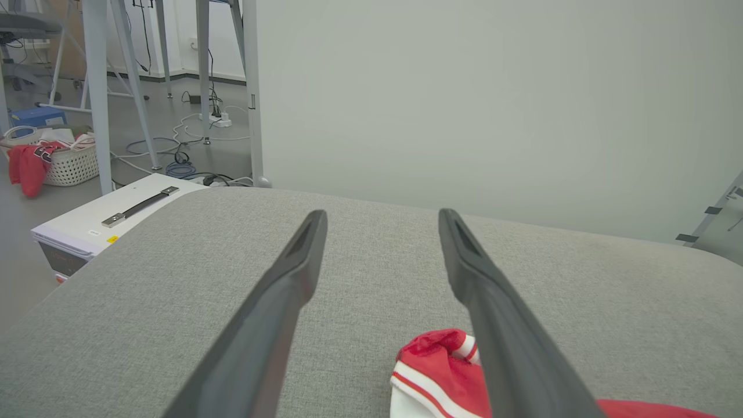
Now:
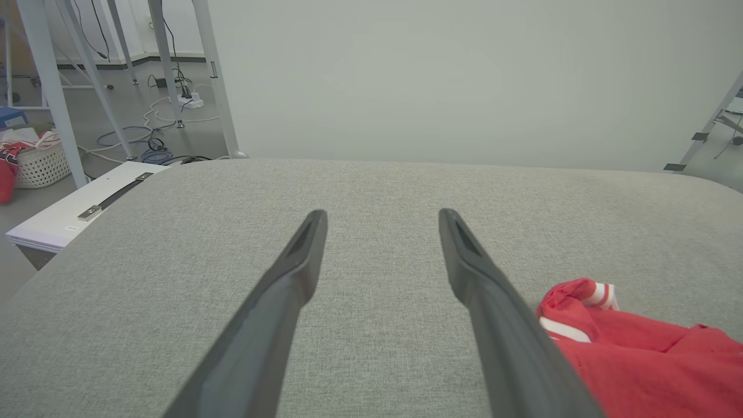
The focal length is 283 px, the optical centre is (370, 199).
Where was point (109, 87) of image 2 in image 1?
[145, 97]
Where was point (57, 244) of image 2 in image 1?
[78, 246]
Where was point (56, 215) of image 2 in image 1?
[81, 217]
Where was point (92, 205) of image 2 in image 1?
[117, 213]
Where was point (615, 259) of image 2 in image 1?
[624, 333]
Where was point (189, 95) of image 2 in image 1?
[219, 114]
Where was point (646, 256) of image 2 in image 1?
[655, 334]
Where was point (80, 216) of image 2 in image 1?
[104, 222]
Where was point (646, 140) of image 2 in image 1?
[660, 209]
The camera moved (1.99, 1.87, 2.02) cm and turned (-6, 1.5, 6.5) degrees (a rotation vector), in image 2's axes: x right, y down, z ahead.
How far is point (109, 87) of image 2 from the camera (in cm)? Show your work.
Same point in image 1: (145, 97)
Lens distortion: too large to triangulate
Estimated depth ≈ 195.0 cm
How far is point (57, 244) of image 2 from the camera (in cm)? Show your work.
Same point in image 1: (78, 246)
Lens distortion: too large to triangulate
Estimated depth ≈ 53.9 cm
